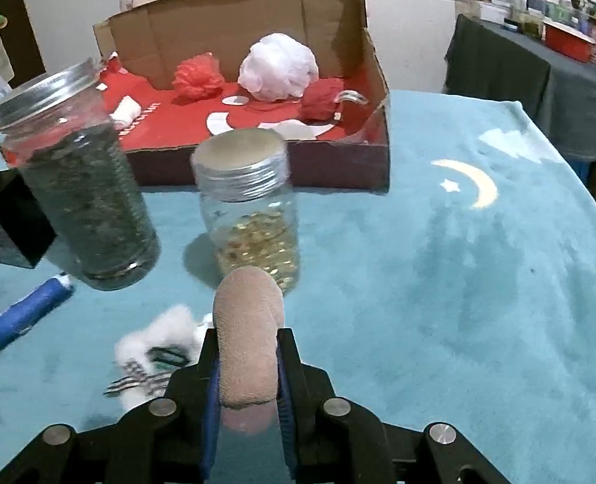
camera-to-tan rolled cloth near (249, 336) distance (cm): 10
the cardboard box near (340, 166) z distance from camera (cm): 22
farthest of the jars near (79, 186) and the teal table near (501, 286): teal table
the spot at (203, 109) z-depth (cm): 37
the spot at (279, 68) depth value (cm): 34
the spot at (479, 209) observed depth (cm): 22
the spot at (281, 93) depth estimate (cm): 36
